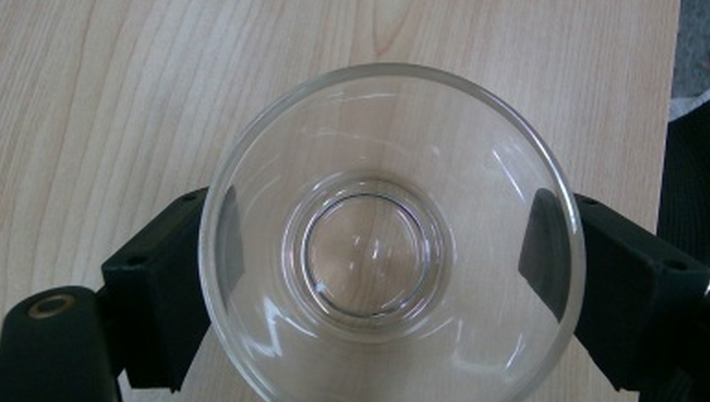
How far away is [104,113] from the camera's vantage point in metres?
0.164

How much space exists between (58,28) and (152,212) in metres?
0.093

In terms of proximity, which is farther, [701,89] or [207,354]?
[701,89]

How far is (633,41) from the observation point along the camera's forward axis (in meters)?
0.179

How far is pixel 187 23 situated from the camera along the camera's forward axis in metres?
0.171

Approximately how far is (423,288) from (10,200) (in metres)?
0.168

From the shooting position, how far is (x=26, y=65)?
165mm

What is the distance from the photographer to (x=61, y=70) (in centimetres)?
16.5

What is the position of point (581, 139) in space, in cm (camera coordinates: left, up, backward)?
(-9.6, 2.6, -17.1)

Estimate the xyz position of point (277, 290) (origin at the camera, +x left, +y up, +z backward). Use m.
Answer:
(0.028, -0.032, -0.143)

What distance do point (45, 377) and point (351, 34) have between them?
0.527ft

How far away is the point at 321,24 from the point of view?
0.174 meters

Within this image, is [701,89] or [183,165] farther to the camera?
[701,89]

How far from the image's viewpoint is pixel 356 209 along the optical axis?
0.159 meters

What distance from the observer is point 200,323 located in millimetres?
83

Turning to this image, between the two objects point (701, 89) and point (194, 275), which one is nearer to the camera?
point (194, 275)

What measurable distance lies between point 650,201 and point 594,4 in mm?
91

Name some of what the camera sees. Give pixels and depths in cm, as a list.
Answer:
- wooden table (93, 94): 16.4 cm
